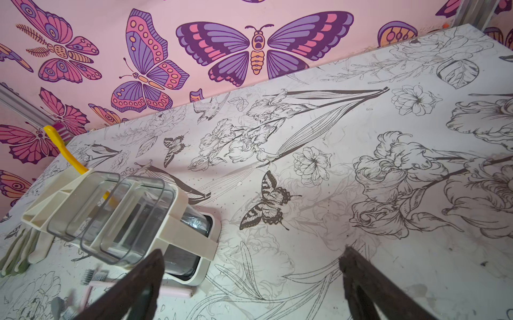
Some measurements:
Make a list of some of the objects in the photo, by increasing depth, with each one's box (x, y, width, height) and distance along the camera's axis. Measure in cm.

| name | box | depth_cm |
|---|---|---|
| clear plastic storage container | [47, 171, 73, 72] | 21.0 |
| pink toothbrush | [79, 269, 114, 43] | 28.1 |
| beige plastic spoon | [28, 232, 26, 32] | 35.9 |

